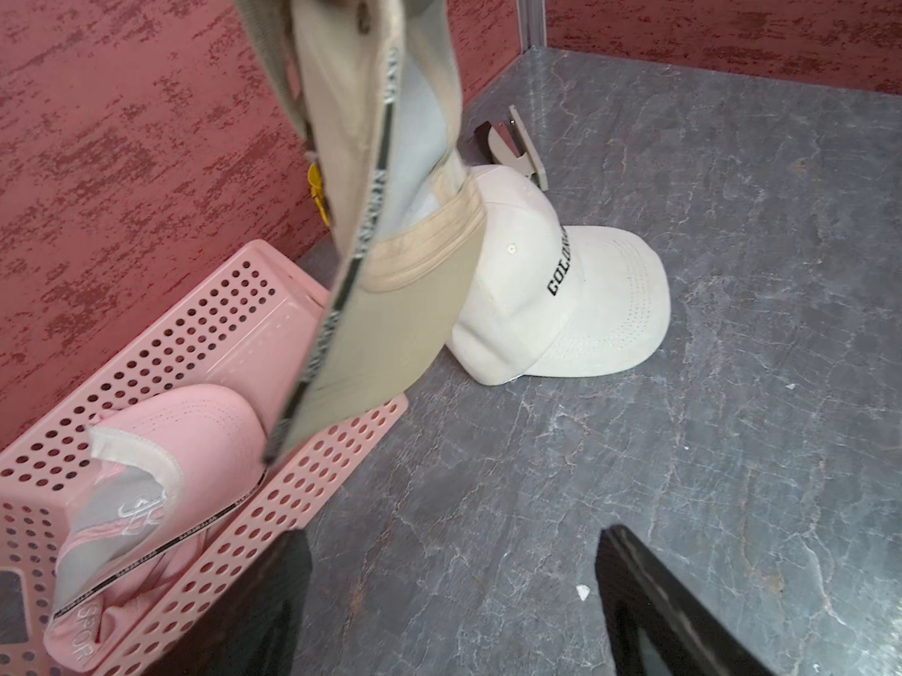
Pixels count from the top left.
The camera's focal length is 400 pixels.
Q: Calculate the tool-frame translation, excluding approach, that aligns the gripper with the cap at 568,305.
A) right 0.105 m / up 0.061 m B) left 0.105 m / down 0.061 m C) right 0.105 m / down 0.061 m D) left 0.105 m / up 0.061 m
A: C
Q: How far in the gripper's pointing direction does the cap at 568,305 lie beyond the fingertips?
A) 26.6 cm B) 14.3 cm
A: A
